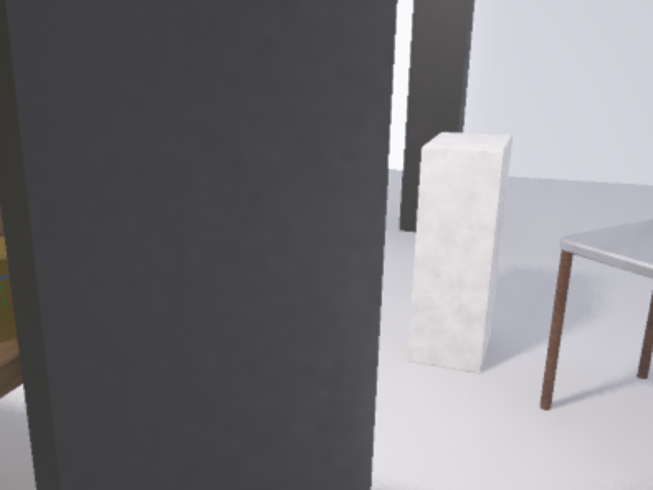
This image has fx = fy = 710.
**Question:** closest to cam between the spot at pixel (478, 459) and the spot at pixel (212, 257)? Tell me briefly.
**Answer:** Going with the spot at pixel (212, 257).

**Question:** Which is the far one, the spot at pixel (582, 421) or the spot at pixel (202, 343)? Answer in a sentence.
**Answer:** That's the spot at pixel (582, 421).

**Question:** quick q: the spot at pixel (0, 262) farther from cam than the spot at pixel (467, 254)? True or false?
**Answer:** false

